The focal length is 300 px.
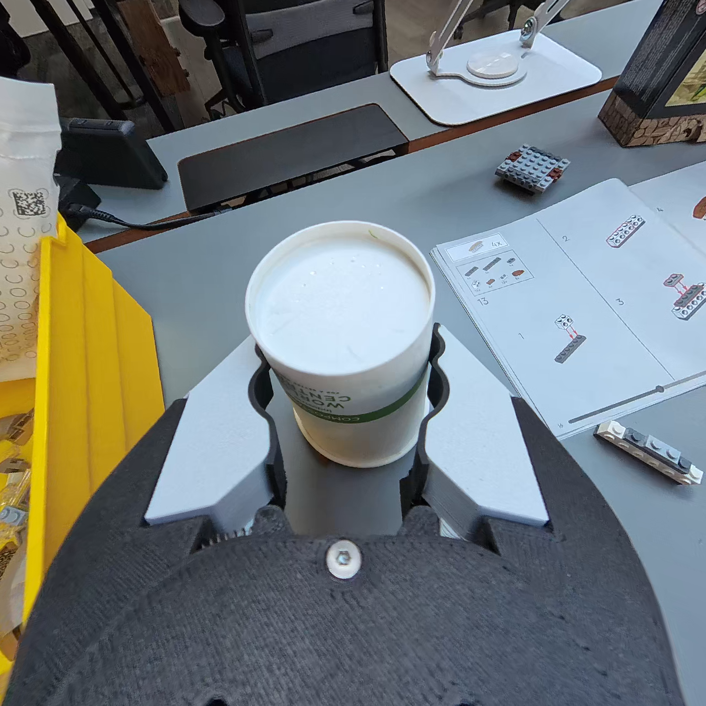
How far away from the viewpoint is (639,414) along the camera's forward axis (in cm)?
19.3

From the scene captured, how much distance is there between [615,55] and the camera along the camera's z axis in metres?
0.385

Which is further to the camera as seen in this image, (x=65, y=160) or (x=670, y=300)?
(x=65, y=160)

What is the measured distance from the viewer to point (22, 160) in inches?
5.06

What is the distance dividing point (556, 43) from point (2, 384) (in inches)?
28.31

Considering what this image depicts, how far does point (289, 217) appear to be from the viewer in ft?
0.967

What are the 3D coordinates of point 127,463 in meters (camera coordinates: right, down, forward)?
(-0.054, 0.026, 0.071)

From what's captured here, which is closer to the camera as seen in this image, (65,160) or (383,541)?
(383,541)

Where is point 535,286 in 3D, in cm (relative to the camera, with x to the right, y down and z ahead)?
(14.8, -5.4, 24.0)

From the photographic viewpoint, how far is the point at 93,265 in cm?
18.8

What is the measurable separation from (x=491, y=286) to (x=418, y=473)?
0.209 metres

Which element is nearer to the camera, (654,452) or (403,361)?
(403,361)

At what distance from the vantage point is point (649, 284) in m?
0.226

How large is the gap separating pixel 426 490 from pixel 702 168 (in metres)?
0.435

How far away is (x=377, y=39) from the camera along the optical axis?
3.175ft

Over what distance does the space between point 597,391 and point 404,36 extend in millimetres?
2970

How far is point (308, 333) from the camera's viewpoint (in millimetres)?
93
